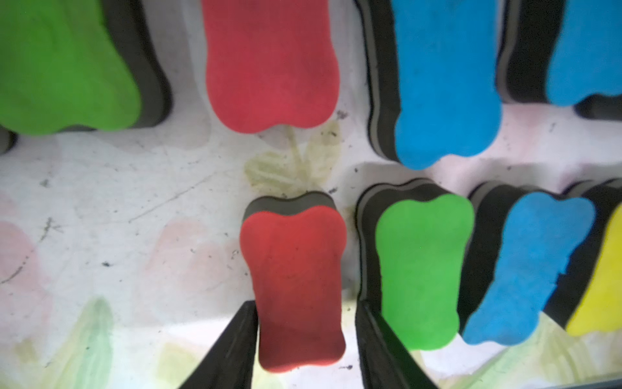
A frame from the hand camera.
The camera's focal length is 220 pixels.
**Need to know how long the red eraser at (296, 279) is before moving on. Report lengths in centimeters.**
7 centimeters end to end.

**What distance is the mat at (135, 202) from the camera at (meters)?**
Estimated at 0.09 meters.

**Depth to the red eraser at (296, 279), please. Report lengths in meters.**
It's 0.08 meters away.

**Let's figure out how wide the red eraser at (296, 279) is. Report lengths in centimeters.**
Something like 3 centimeters.

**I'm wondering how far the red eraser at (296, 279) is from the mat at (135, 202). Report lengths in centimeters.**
Approximately 7 centimeters.

